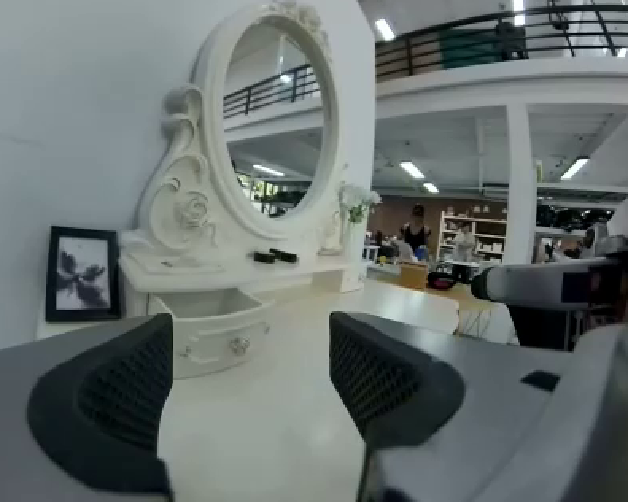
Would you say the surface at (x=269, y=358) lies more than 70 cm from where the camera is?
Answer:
no
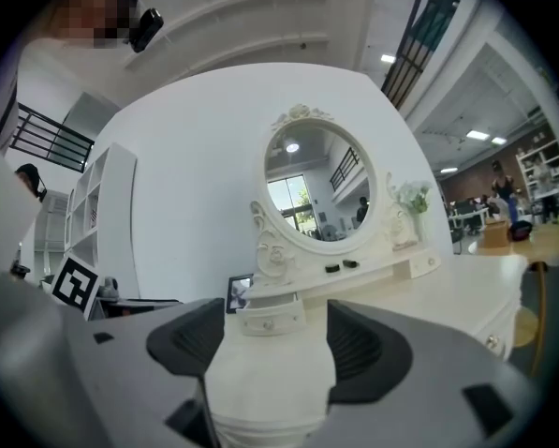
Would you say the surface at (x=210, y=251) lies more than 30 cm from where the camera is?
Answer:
yes
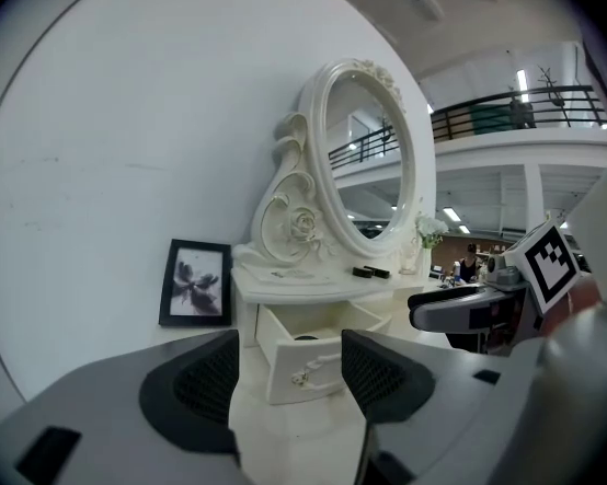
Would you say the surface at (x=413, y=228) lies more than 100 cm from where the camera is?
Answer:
no
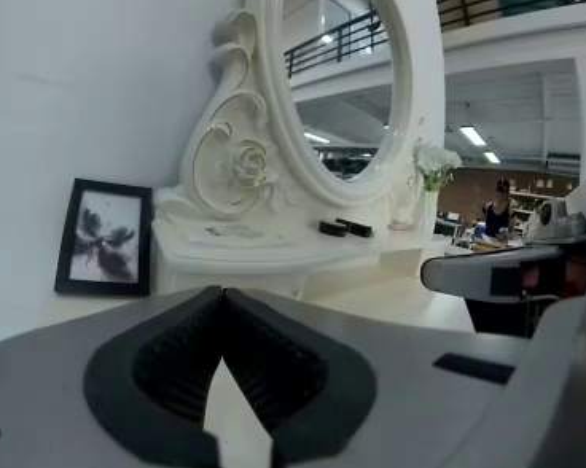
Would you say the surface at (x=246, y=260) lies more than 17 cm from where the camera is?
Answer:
yes
